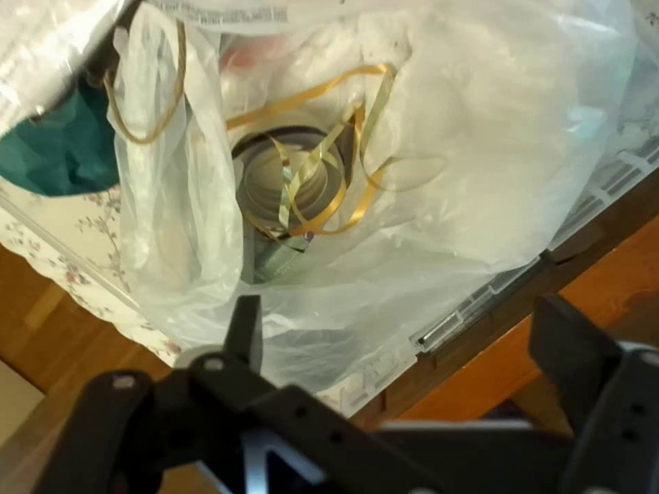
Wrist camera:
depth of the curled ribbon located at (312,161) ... 341 mm
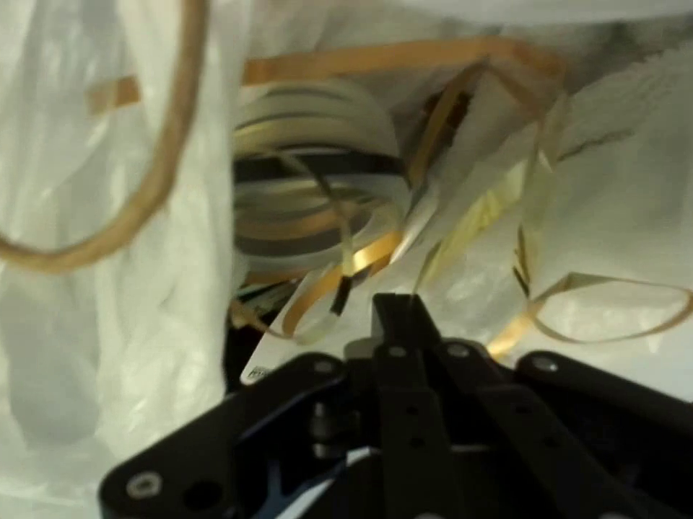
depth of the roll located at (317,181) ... 151 mm
